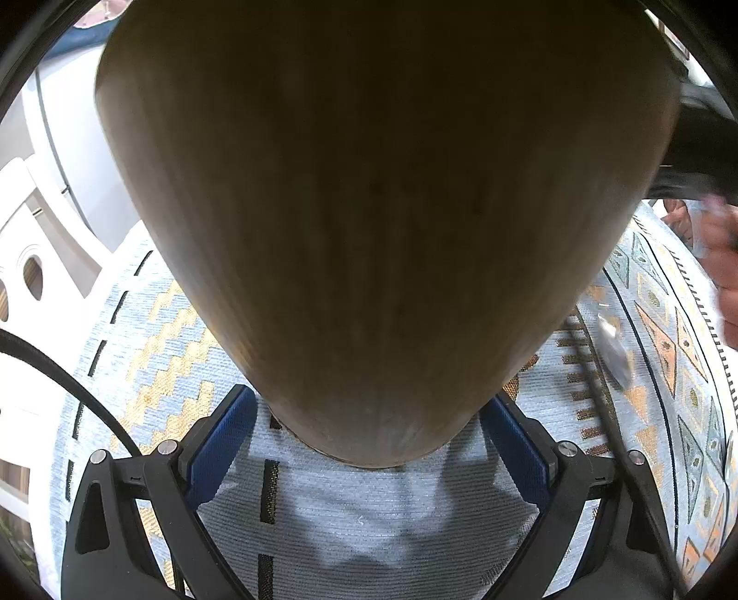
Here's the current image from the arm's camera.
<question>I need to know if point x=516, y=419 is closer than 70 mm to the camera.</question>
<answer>no</answer>
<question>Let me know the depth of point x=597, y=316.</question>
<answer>122 mm</answer>
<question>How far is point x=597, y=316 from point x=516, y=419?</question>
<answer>88 mm</answer>
